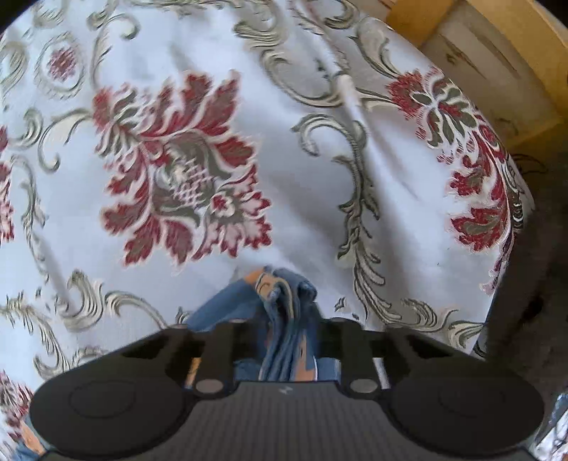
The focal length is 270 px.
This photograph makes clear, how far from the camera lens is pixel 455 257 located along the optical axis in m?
0.133

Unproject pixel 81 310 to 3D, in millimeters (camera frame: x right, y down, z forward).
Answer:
(-162, 56, 157)

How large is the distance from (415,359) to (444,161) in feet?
0.397

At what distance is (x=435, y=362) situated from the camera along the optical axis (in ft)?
0.202

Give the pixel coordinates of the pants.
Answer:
(280, 312)

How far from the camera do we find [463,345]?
0.483 ft

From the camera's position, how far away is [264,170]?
6.39 inches

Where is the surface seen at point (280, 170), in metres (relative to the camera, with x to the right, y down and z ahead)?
(-0.003, -0.043, 0.160)

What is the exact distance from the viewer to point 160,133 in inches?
6.29

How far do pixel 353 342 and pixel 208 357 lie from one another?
0.045 meters

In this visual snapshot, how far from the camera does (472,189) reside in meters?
0.130

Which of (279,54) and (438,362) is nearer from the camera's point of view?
(438,362)

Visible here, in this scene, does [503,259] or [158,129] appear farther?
[158,129]

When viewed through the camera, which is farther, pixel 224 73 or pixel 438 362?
pixel 224 73

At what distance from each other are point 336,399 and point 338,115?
14.7 centimetres

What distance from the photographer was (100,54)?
132 millimetres

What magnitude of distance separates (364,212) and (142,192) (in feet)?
0.502

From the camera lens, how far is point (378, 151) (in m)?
0.138

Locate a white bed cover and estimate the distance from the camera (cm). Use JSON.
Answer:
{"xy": [249, 89], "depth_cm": 15.1}
